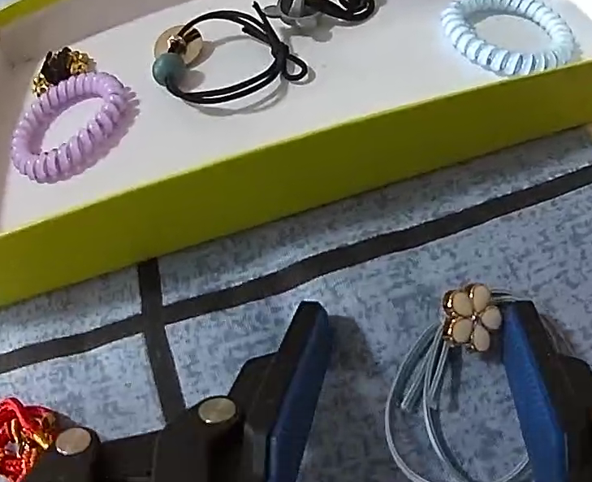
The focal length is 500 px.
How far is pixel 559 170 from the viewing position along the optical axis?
0.461 ft

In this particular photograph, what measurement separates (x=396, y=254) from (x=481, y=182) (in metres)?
0.036

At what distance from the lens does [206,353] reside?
129 mm

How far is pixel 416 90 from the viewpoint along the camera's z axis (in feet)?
0.545

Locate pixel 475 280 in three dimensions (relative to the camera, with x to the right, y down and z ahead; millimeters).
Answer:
(47, 11, 127)

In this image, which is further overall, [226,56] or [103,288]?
[226,56]

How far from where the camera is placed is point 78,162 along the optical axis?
171 millimetres

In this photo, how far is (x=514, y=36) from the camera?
175 mm

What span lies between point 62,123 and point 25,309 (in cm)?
8.1

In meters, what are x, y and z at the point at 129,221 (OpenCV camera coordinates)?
(-0.045, -0.004, 0.129)

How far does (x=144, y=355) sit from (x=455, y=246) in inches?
3.60

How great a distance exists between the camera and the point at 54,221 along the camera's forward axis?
0.396 feet

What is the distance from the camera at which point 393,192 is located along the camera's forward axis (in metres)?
0.146

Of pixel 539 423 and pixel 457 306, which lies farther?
pixel 457 306

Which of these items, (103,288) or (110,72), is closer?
(103,288)

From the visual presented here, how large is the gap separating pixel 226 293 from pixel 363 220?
0.044m

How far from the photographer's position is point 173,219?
13.3cm
